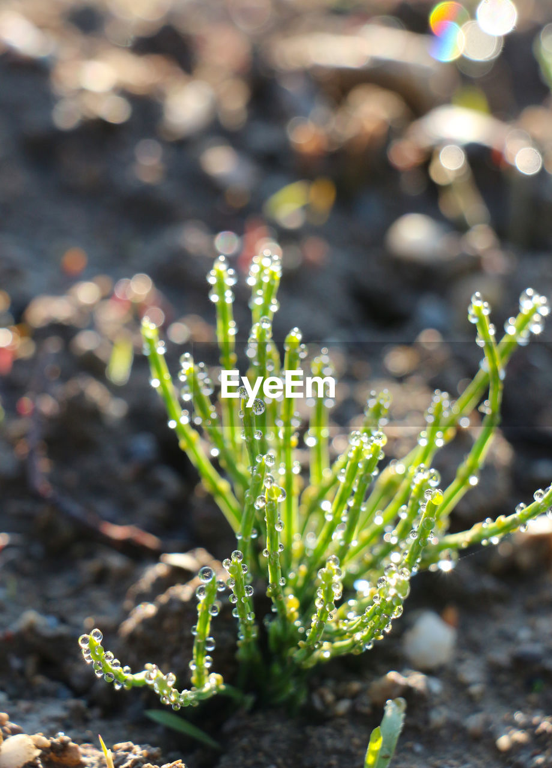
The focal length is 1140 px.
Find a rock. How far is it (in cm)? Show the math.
Position in the image: (368, 62)
Edges: (269, 45), (456, 76)
Apparent size = √((456 − 269)² + (76 − 45)²) = 190 px
Physical size ≈ 5.1 cm
Distance from the camera = focal length × physical size / apparent size = 1140 × 5.1 / 190 = 30.6 cm
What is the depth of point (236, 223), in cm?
25.8
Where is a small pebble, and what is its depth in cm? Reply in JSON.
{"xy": [429, 642], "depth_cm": 17.1}
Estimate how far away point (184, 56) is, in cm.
31.3
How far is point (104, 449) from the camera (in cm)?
20.1
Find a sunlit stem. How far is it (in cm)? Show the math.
Position in the image: (188, 431)
Edges: (142, 325), (236, 529)
Apparent size = √((236 − 142)² + (529 − 325)²) = 225 px
Physical size ≈ 3.2 cm
Distance from the camera = focal length × physical size / apparent size = 1140 × 3.2 / 225 = 16.2 cm
